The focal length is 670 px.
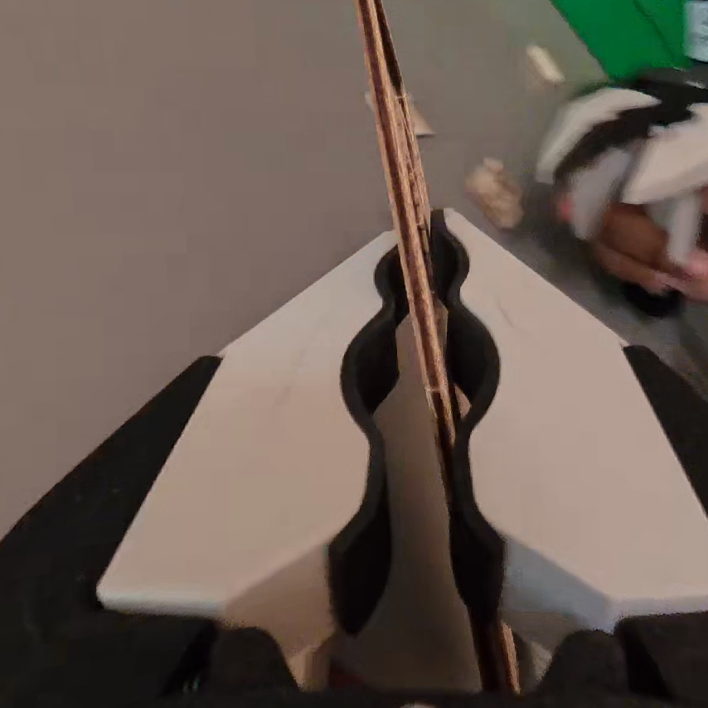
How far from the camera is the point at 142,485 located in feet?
0.264

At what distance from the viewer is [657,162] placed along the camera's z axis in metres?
0.219

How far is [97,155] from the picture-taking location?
7.40 inches

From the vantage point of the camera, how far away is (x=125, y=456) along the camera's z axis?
0.277 feet

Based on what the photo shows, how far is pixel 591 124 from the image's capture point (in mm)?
246
